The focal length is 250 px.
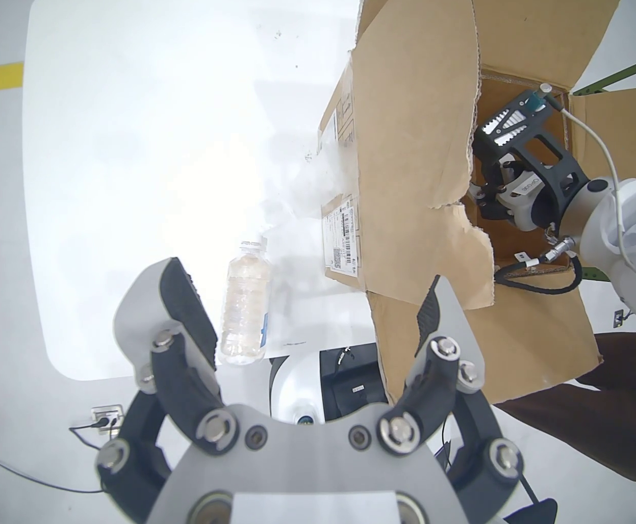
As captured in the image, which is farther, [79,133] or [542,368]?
[79,133]

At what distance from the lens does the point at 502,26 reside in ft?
0.714

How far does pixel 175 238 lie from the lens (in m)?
0.346

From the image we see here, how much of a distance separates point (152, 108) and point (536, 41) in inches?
18.60

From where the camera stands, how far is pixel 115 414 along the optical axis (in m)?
0.860

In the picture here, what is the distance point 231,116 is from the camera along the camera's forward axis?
0.354 meters

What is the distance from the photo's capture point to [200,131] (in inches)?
13.60

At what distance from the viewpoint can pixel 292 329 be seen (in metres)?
0.393

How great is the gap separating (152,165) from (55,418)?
3.848ft

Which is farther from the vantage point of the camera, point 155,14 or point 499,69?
point 155,14

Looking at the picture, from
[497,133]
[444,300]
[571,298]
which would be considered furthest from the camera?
[571,298]

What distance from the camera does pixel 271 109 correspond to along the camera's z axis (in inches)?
14.44

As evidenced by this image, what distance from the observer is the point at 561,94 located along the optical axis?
0.292 m

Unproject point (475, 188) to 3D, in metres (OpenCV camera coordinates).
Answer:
(0.218, -0.102, 0.339)

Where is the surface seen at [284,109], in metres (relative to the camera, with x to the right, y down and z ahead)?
(-0.052, -0.234, 0.371)

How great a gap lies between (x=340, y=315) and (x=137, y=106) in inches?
17.10

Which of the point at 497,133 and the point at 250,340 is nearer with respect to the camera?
the point at 497,133

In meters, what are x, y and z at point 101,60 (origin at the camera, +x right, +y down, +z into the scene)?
(-0.303, -0.283, 0.304)

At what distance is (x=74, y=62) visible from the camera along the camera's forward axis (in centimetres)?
29.5

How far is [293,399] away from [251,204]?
1.900 feet

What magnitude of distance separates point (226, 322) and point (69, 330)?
9.07 inches

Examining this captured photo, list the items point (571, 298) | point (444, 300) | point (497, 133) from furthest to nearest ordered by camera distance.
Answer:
point (571, 298), point (497, 133), point (444, 300)

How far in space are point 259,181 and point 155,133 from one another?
15.9 cm
